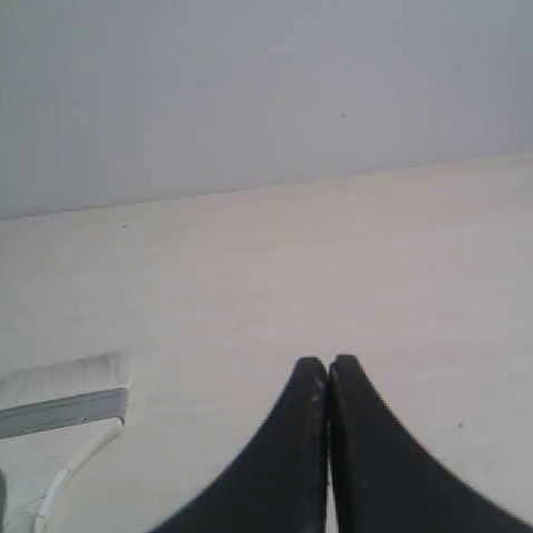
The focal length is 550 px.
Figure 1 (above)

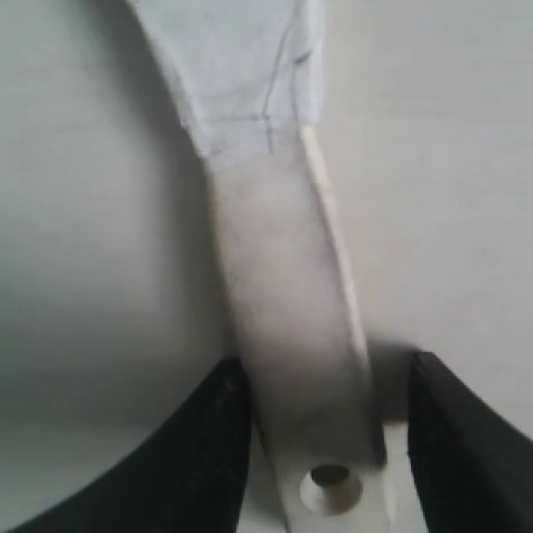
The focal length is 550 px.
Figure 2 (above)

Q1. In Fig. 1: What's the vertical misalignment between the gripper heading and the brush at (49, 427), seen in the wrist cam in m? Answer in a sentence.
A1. The vertical component of the brush at (49, 427)'s offset from the gripper axis, in the wrist image, is 0.180 m down.

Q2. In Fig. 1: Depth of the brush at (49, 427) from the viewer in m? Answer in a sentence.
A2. Looking through the camera, the brush at (49, 427) is about 0.386 m away.

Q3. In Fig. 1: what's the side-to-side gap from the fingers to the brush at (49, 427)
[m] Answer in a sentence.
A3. To line the gripper up with the brush at (49, 427), it needs to move 0.187 m to the left.

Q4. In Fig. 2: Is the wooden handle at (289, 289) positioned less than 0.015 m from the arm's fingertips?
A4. no

